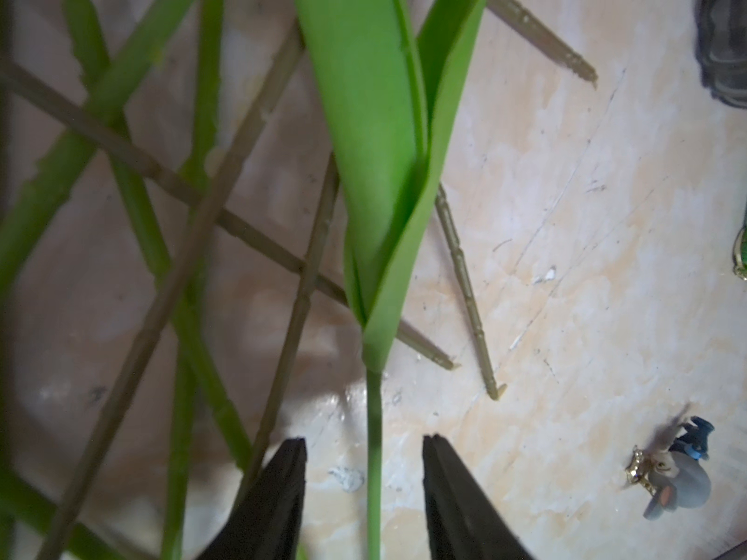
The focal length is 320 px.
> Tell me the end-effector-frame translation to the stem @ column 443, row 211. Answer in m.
Right 0.028 m, up 0.057 m, forward 0.047 m.
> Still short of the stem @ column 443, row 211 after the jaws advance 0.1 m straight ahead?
No.
